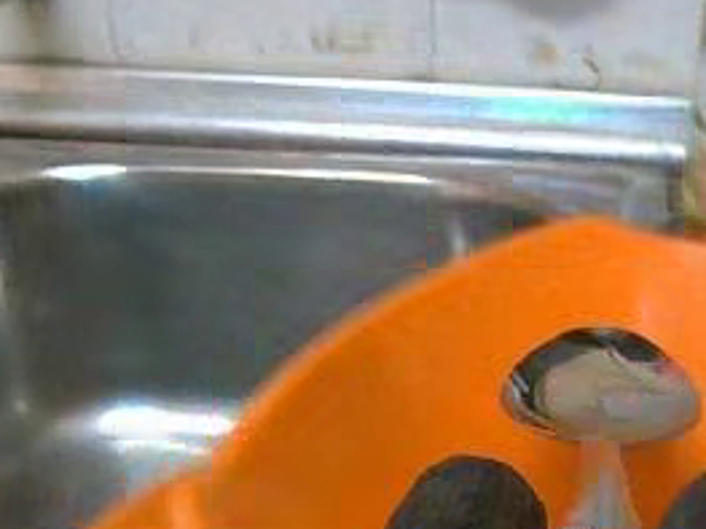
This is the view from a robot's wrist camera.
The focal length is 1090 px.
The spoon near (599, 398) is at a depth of 20.3cm.
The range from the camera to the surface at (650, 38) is 55.4cm.
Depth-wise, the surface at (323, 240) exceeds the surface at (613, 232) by 27.5cm.
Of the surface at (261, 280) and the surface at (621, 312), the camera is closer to the surface at (621, 312).
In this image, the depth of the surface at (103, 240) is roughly 57.6cm.
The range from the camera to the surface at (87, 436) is 58.7cm.
